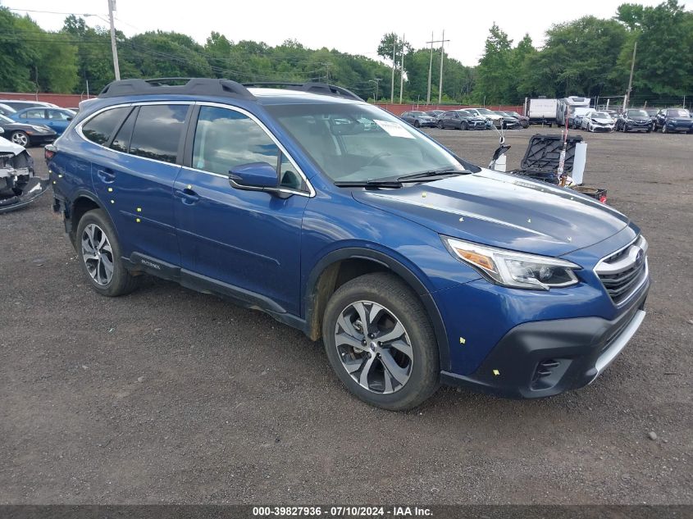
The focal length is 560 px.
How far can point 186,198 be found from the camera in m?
4.12

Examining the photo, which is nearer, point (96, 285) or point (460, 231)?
point (460, 231)

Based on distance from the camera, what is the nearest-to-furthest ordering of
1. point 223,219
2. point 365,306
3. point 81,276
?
point 365,306
point 223,219
point 81,276

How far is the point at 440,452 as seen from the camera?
10.0ft

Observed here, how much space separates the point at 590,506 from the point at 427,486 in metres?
0.75

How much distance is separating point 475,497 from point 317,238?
1.65 m

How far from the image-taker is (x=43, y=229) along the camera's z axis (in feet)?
26.0

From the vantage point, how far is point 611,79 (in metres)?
76.6

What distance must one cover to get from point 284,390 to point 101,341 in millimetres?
1668

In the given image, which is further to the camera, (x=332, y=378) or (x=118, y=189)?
(x=118, y=189)

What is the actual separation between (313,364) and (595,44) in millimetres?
88481

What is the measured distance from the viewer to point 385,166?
3934 mm

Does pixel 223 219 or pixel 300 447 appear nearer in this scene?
pixel 300 447

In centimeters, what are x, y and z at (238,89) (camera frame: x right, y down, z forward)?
(-79, -124, 412)

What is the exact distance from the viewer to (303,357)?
164 inches

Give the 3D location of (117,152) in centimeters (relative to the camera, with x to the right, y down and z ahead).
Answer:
(-196, -92, 482)

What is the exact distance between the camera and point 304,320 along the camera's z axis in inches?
144

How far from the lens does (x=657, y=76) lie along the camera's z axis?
222 feet

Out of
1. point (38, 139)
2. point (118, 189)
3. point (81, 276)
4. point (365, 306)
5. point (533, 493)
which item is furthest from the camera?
point (38, 139)

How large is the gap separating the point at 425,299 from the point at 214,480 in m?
1.42

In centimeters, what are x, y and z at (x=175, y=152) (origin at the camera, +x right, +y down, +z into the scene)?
(-131, -82, 433)

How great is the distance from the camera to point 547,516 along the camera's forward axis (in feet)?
8.46

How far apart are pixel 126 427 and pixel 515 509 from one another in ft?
7.13
